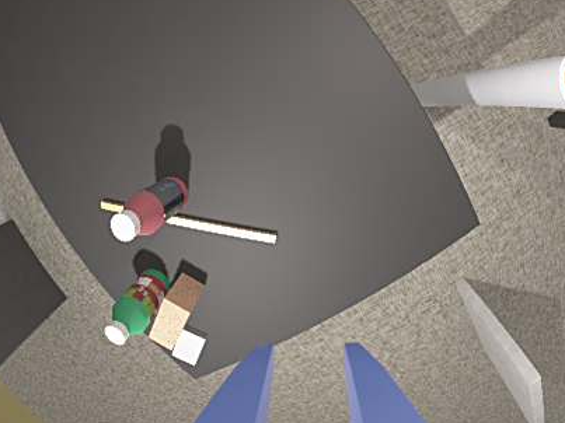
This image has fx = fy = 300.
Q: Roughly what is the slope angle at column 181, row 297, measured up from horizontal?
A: 89 degrees.
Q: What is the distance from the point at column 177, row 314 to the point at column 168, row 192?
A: 6.6 inches.
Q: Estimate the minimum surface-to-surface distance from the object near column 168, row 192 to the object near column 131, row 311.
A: 4.3 inches.
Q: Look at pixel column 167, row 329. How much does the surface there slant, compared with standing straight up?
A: 90 degrees.
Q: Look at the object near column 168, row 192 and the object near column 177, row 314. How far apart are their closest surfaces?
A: 3.9 inches.
